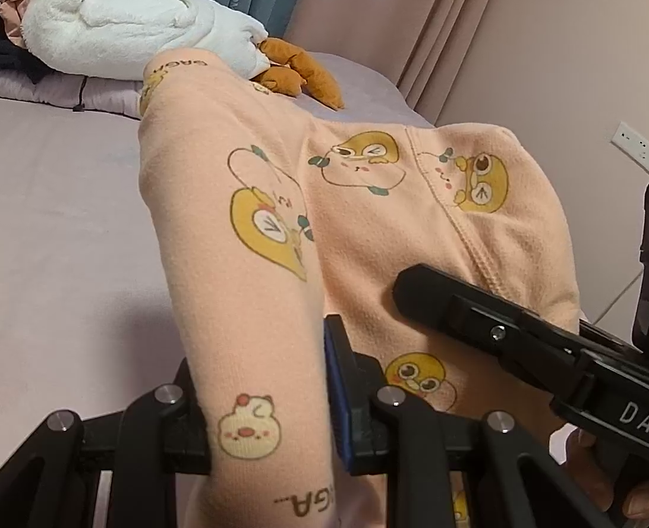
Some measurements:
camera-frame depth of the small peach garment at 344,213 Around 14.9 cm.
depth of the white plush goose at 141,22 Around 44.0 cm.
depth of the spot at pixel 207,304 Around 8.0 cm.
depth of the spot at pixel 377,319 Around 14.2 cm.
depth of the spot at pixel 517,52 Around 117.8 cm.
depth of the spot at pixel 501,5 Around 116.6 cm.
